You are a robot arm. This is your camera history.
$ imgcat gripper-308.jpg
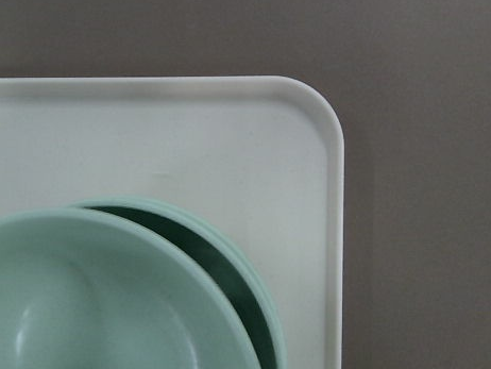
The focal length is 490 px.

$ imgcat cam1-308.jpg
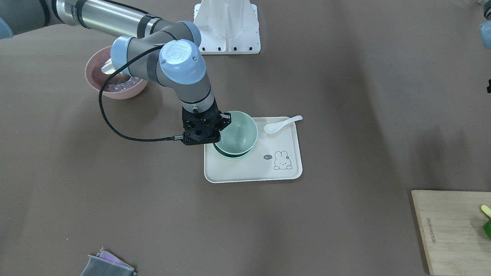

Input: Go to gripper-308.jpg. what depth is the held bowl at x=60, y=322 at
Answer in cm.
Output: 21.1 centimeters
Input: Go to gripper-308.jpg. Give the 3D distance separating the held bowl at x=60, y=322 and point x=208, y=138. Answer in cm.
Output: 10.9 centimeters
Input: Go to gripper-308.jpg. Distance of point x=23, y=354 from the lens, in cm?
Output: 20.8 centimeters
